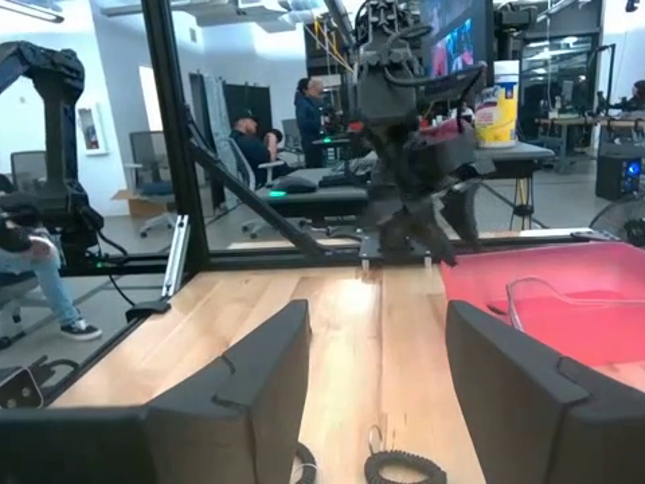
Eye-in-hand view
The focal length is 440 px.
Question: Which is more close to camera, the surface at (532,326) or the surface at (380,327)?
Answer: the surface at (532,326)

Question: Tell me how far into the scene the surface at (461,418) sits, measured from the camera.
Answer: 36.8 cm

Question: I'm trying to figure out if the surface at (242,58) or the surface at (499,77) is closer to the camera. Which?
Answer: the surface at (499,77)

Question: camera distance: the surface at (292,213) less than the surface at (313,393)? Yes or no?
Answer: no

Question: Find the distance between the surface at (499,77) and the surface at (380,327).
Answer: 80.9 cm

